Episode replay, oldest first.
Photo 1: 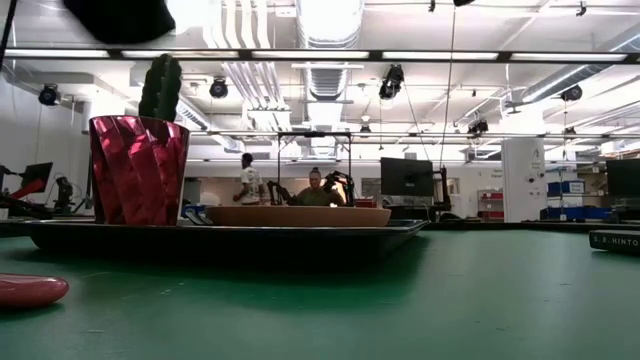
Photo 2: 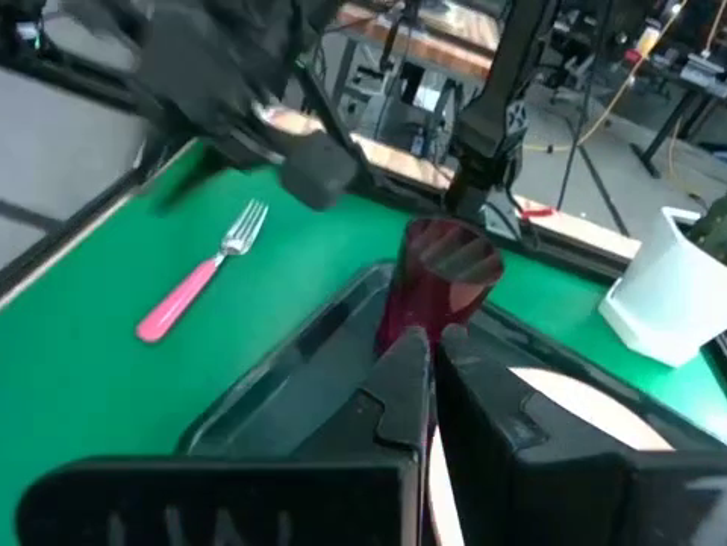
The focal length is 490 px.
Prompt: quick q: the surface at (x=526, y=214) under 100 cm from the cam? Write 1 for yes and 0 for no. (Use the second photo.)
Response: 1

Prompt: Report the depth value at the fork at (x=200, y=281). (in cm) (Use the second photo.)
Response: 44.6

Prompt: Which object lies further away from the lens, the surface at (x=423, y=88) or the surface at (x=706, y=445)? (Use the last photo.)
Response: surface at (x=423, y=88)

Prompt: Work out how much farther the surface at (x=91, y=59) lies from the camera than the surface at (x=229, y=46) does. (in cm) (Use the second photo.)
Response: 41.8

